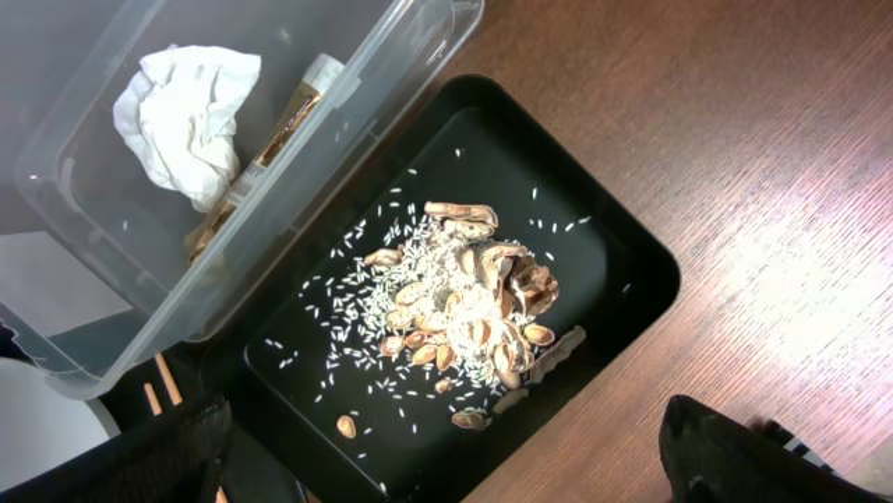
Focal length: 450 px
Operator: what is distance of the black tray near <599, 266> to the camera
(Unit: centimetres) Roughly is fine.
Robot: Maybe 30 centimetres.
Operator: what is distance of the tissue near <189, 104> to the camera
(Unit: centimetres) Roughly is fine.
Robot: Maybe 28 centimetres.
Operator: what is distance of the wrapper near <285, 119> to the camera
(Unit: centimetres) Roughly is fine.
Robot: Maybe 29 centimetres.
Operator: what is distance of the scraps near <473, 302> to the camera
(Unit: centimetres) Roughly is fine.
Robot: Maybe 30 centimetres.
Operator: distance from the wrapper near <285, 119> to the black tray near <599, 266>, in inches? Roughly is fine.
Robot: That's roughly 9 inches.
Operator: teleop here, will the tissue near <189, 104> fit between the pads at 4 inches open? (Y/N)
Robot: Y
